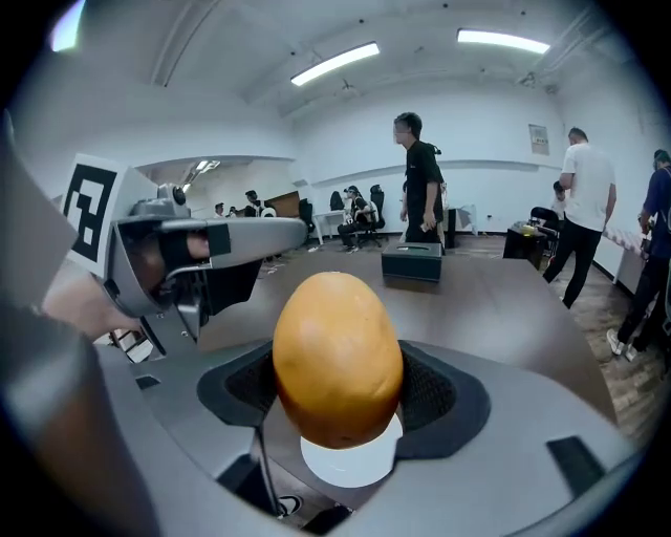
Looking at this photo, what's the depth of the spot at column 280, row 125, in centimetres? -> I'd estimate 262.9 cm.
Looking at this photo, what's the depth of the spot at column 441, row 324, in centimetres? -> Around 34.6 cm.
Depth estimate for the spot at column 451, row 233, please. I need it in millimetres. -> About 1948 mm from the camera.
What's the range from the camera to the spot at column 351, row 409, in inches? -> Roughly 3.8 in.
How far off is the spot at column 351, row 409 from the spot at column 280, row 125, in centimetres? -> They're about 422.5 cm apart.
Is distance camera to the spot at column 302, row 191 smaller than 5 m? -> yes
